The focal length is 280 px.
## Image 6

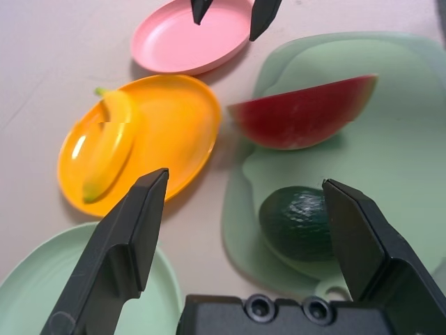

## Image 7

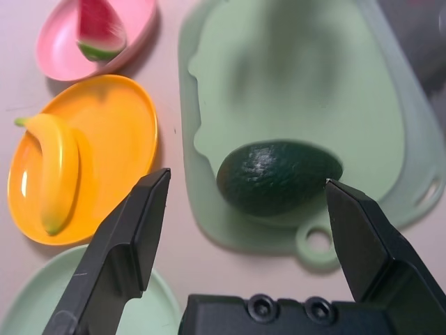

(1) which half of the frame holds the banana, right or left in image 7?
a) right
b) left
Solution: b
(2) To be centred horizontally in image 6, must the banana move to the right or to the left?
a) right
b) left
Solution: a
